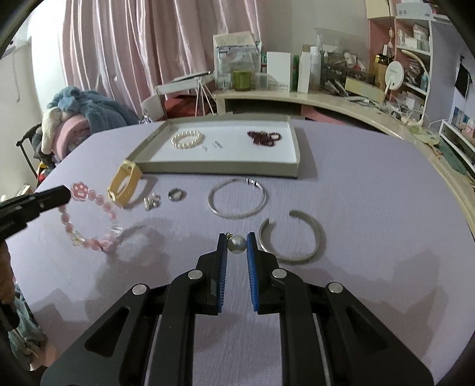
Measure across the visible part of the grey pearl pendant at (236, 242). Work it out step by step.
Physical size ≈ 1.4 cm
Opposite edges: (236, 235), (236, 254)
Apparent size = 254 − 235 = 19 px
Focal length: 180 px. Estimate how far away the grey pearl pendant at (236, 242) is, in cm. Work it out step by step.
Depth = focal length × physical size / apparent size = 180 × 1.4 / 19 = 13.3 cm
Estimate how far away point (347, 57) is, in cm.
67.2
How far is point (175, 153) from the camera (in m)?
0.34
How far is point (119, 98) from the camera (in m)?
1.05
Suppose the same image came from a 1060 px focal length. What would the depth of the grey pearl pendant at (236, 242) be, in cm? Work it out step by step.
Depth = focal length × physical size / apparent size = 1060 × 1.4 / 19 = 78.1 cm
